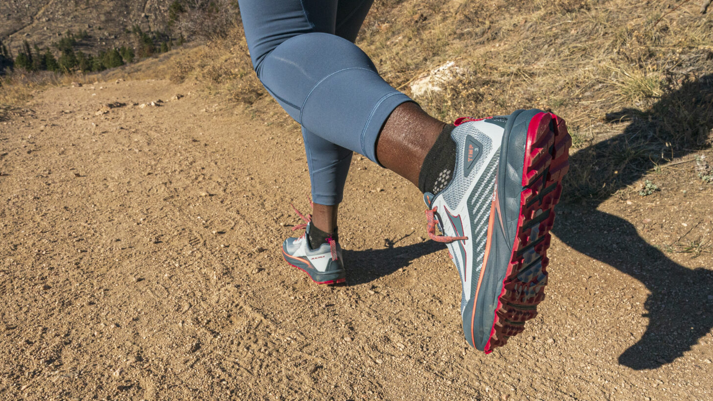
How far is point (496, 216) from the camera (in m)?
0.459
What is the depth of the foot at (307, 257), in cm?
116.0
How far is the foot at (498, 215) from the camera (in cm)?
51.1
